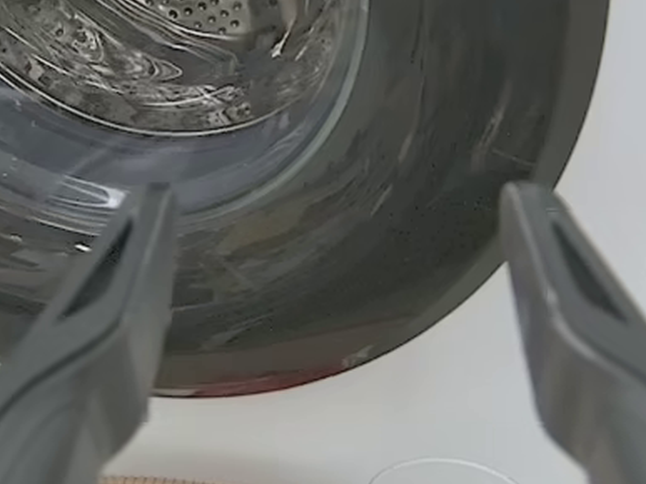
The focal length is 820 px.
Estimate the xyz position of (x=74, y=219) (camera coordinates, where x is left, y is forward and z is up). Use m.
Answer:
(0.141, 0.469, 0.014)

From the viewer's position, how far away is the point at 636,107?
377 mm

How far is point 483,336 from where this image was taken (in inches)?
19.12

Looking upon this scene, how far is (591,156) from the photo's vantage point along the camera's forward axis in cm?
39.7

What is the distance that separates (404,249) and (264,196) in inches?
3.28

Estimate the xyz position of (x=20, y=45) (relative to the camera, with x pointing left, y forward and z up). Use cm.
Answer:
(17.2, 45.8, 11.1)

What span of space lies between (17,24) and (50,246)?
12.7cm

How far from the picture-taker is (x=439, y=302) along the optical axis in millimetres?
406

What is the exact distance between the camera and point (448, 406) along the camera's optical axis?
53.1 cm

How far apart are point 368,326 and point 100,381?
0.349 metres

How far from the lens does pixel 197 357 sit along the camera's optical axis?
471 millimetres

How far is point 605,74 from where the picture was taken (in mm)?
369

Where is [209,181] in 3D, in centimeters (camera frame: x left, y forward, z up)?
(6.3, 45.6, 3.5)

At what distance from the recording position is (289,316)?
0.446m

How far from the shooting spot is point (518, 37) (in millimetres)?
319

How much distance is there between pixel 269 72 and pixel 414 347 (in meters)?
0.187
